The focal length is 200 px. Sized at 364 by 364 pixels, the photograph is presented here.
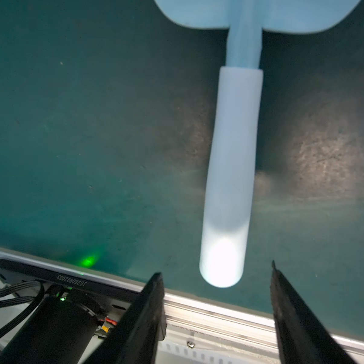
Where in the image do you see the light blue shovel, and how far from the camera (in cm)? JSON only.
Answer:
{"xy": [232, 157], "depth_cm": 8.2}

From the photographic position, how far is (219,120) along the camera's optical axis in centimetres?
8.1

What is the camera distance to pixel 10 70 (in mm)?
124

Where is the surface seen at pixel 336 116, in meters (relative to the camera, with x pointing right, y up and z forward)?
(0.068, 0.027, 0.079)

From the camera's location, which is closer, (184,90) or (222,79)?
(222,79)

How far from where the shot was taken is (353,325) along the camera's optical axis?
14.9 centimetres

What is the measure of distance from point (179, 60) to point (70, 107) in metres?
0.070

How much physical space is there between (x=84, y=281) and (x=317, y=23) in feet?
0.843

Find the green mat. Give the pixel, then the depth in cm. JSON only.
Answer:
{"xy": [47, 125], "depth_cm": 13.7}

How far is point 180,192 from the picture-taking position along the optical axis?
0.131 m

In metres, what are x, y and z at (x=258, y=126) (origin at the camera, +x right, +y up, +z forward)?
(0.037, 0.025, 0.093)

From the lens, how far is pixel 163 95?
0.332ft

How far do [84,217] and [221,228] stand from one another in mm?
126

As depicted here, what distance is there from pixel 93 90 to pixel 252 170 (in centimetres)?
9.1

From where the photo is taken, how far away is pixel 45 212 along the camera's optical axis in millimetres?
190

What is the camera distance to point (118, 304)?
21.3 centimetres

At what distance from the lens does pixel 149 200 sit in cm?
14.3

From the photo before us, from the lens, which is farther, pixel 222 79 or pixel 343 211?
pixel 343 211

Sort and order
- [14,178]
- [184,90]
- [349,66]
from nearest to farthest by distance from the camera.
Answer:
1. [349,66]
2. [184,90]
3. [14,178]
